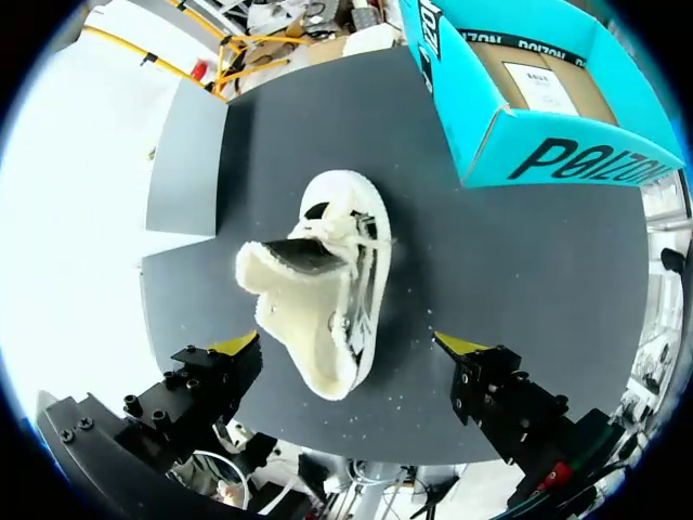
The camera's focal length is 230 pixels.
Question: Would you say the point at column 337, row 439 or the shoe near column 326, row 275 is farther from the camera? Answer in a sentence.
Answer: Between the shoe near column 326, row 275 and the point at column 337, row 439, the one that lies farther from the camera is the point at column 337, row 439.

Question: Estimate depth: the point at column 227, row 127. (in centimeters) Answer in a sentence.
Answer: From where the picture was taken, the point at column 227, row 127 is about 35.3 centimeters away.

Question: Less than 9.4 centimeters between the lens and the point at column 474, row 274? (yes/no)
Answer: no

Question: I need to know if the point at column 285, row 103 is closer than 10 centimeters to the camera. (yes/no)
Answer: no

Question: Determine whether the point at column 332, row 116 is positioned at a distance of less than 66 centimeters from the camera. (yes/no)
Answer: yes

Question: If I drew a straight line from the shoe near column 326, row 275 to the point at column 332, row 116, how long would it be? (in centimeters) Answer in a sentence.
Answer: As the crow flies, the shoe near column 326, row 275 to the point at column 332, row 116 is 24.9 centimeters.

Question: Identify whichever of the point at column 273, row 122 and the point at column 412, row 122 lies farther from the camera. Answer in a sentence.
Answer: Of the point at column 273, row 122 and the point at column 412, row 122, the more remote from the camera is the point at column 273, row 122.

